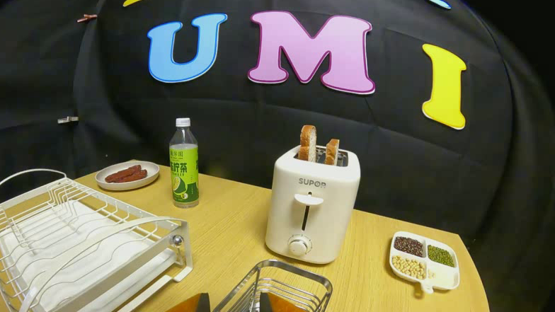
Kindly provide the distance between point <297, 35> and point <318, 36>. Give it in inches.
roughly 2.2 in

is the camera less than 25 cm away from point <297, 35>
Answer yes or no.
no

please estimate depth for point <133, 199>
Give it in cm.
roughly 46.0 cm

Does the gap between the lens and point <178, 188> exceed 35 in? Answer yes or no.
no

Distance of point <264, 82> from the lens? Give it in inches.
roughly 24.7 in

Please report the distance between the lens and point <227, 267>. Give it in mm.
roughly 287 mm

